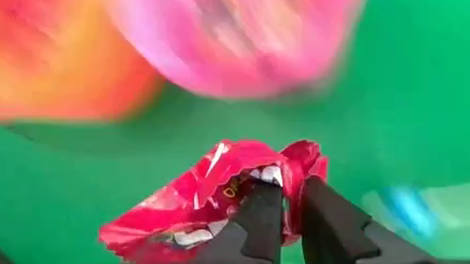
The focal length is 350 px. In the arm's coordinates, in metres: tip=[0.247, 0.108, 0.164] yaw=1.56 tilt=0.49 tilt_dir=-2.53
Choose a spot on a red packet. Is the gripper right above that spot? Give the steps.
Red packet: at (208, 205)
Spot straight below the gripper: (343, 162)
Error right in the image ≈ -0.024 m
Error up in the image ≈ -0.003 m
Image right, in the arm's axes = (cos(yaw), sin(yaw)) = (cos(1.56), sin(1.56)) = (0.011, 1.000)
Image up, in the arm's axes = (-sin(yaw), cos(yaw)) = (-1.000, 0.011)
Move = error right * image right + error up * image up = -0.024 * (0.011, 1.000) + (-0.003) * (-1.000, 0.011) = (0.003, -0.024) m
New position = tip + move = (0.247, 0.108) + (0.003, -0.024) = (0.250, 0.084) m
Distance to move = sqrt(0.003^2 + (-0.024)^2) = 0.024 m
Lined up (within 0.02 m)? 0.024 >= 0.02, so no
